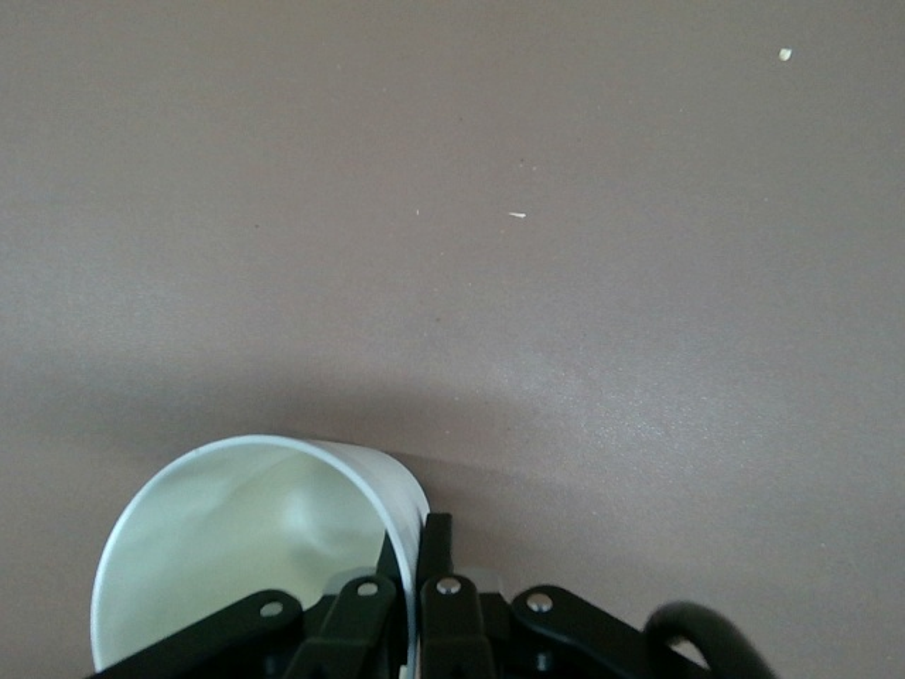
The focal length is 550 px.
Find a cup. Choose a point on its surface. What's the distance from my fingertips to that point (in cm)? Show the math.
Where the fingertips would meet: pixel (420, 541), depth ≈ 16.4 cm
Cup: pixel (249, 515), depth ≈ 18.1 cm
Ahead = object depth - fingertip depth = 18.1 - 16.4 = 1.7 cm
Right of the fingertips ≈ -5.8 cm
Down from the fingertips ≈ -0.2 cm
Distance = √(ahead² + right² + down²) = √(1.7² + (-5.8)² + (-0.2)²) = 6.0 cm
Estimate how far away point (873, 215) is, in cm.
20.4
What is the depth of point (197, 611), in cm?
15.9
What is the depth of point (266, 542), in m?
0.186
